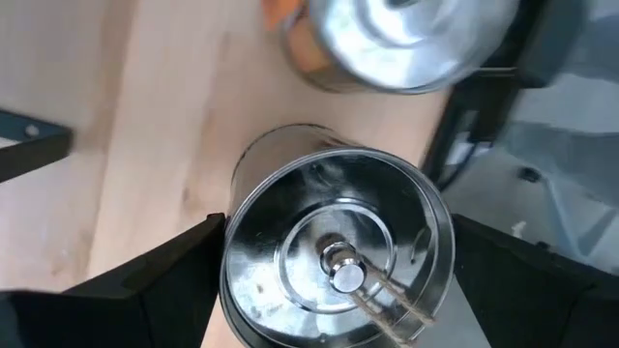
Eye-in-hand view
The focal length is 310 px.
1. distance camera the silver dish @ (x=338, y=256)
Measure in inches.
Looks like 3.7 inches.
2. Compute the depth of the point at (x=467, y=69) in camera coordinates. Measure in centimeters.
Roughly 12.3 centimeters from the viewpoint.
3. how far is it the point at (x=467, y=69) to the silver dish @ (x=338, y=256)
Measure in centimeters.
About 9.0 centimeters.
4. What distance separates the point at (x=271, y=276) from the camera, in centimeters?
It's about 9.8 centimeters away.
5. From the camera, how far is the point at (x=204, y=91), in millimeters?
185 millimeters.
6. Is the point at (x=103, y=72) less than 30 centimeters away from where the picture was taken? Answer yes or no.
Yes
